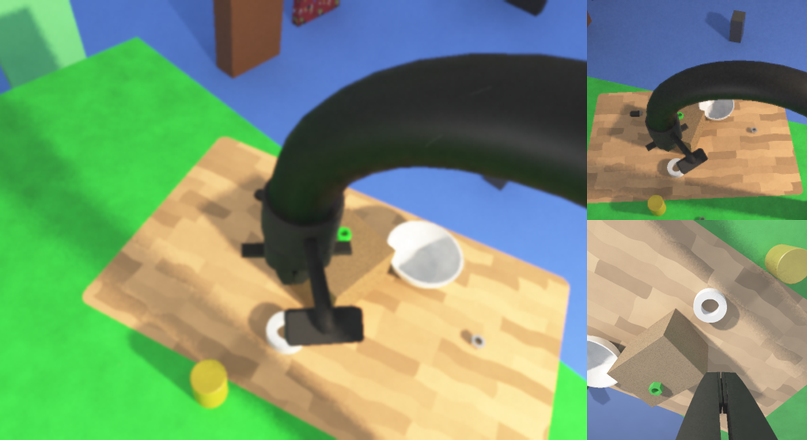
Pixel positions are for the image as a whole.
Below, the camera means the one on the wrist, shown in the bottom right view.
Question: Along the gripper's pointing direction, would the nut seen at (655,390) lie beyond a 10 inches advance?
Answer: No

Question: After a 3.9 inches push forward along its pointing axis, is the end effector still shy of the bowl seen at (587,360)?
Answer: Yes

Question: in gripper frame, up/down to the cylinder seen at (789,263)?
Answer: Up: 2.2 inches

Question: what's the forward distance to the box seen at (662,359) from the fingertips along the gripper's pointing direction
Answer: 4.4 inches

